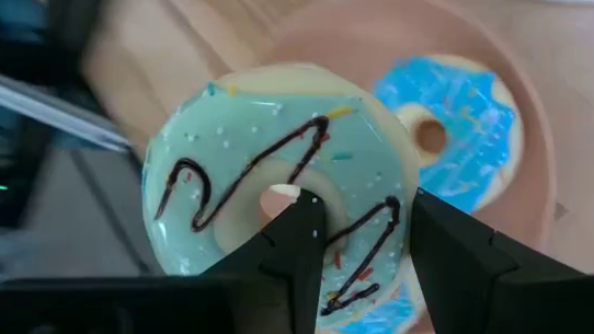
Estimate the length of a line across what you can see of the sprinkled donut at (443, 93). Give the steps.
Physical size ≈ 7.2 cm
Edge pixels: (425, 58), (494, 196)
Apparent size = sqrt((494 - 425)^2 + (196 - 58)^2) = 154 px
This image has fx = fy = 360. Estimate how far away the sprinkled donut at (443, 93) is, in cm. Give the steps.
Distance from the camera = focal length * physical size / apparent size = 360 * 7.2 / 154 = 16.8 cm
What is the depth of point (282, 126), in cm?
9.4
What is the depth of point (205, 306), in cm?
3.5
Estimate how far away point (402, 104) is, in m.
0.177
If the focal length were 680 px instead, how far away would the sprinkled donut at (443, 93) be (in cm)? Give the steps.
Distance from the camera = focal length * physical size / apparent size = 680 * 7.2 / 154 = 31.8 cm
